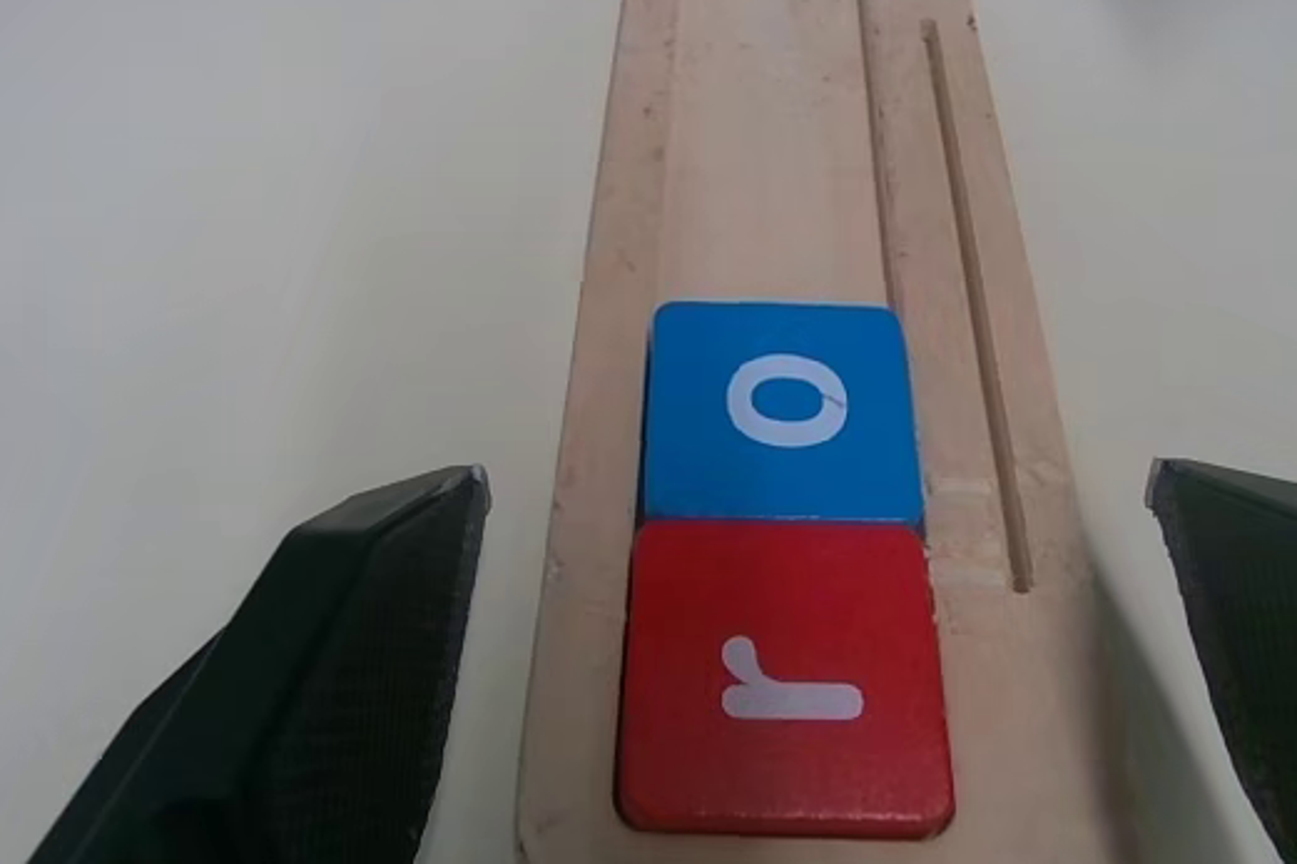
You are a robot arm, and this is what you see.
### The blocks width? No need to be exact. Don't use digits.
three centimetres

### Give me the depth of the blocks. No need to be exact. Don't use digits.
ten centimetres

